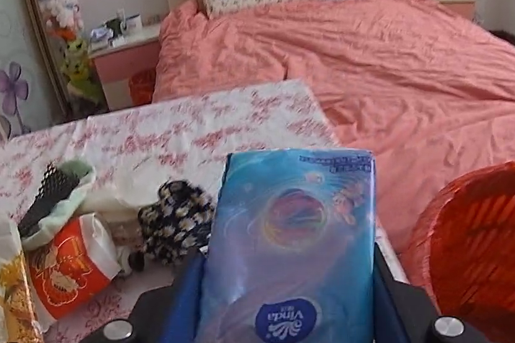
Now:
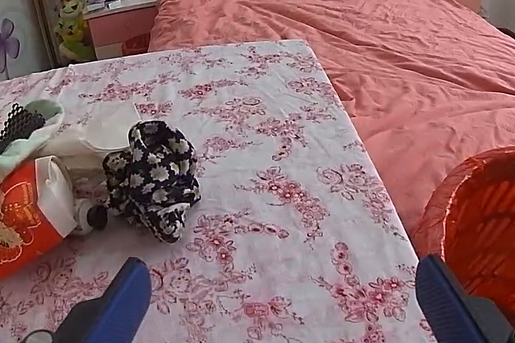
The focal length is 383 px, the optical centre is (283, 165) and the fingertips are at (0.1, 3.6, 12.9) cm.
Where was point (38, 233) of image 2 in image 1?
[90, 278]
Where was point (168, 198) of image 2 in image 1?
[195, 243]
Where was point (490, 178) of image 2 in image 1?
[472, 197]
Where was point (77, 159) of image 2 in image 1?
[115, 213]
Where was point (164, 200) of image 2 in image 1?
[192, 244]
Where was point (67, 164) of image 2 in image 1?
[107, 218]
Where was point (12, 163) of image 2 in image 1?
[60, 222]
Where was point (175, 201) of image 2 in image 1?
[201, 244]
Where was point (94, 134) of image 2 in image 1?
[127, 192]
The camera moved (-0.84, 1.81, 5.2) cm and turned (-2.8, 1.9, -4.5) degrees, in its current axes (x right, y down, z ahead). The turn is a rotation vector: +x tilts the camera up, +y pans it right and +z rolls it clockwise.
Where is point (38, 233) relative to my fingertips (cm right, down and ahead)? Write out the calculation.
Same point in image 1: (90, 278)
Lens distortion: too large to triangulate
Depth ~ 18.6 cm
Right of the camera ~ -14.3 cm
Down from the camera ~ 4.0 cm
Offset = (right, down, depth) - fingertips = (-14.3, 4.0, 18.6) - (0.1, 3.6, 12.9) = (-14.4, 0.4, 5.7) cm
Is that point where the fingertips would close? no
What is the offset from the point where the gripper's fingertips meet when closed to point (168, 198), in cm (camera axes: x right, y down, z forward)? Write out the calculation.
Same point in image 1: (195, 243)
Lens distortion: too large to triangulate
Depth ~ 21.6 cm
Right of the camera ~ -6.8 cm
Down from the camera ~ 2.0 cm
Offset = (right, down, depth) - fingertips = (-6.8, 2.0, 21.6) - (0.1, 3.6, 12.9) = (-6.9, -1.6, 8.7) cm
Is that point where the fingertips would close? no
